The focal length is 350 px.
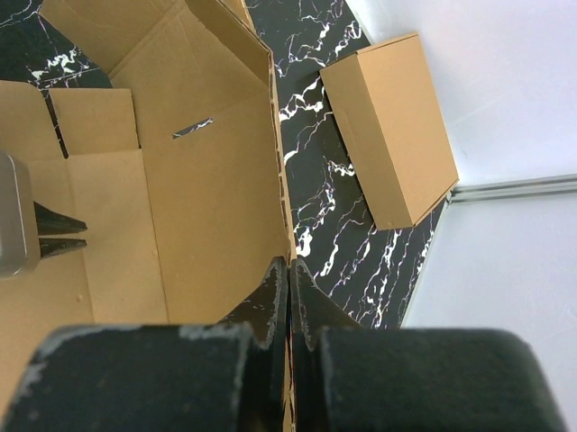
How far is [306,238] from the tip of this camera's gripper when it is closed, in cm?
31.7

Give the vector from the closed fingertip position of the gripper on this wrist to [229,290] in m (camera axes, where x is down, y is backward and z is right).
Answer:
(0.029, -0.093, -0.041)

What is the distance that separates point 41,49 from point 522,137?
0.703 meters

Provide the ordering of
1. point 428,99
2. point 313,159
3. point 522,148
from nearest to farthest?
1. point 313,159
2. point 428,99
3. point 522,148

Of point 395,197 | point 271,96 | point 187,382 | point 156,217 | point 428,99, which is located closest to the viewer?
point 187,382

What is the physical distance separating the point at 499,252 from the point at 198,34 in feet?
2.073

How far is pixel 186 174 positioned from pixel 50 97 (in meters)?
0.118

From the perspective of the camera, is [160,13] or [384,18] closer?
[160,13]

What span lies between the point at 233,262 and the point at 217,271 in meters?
0.022

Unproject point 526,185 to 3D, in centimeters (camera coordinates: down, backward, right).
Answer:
(-6.6, -68.1, 45.6)

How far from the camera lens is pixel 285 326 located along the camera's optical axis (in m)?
0.085

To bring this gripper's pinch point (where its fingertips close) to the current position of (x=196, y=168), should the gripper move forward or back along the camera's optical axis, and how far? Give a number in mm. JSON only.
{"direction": "forward", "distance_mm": 103}

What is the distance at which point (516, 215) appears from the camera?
67.1cm

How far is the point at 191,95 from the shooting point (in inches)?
9.40

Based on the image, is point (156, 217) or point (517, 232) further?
point (517, 232)

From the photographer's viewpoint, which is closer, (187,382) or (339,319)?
(187,382)

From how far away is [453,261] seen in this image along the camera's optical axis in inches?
26.94

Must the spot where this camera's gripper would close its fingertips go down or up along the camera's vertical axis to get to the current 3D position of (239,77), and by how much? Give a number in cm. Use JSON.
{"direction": "up", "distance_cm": 10.2}

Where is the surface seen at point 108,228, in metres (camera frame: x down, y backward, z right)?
(0.007, -0.301, -0.157)

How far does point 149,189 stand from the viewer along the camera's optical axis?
0.311 m

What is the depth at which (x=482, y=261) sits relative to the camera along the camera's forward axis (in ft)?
2.124

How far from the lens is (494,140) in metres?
0.656

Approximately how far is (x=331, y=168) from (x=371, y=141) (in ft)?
0.222

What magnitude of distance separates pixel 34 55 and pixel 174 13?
0.144 meters

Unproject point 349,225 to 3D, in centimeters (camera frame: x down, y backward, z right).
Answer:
(0.8, -52.2, 8.4)

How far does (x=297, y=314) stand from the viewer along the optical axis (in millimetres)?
87

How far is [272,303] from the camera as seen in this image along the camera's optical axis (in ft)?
0.309
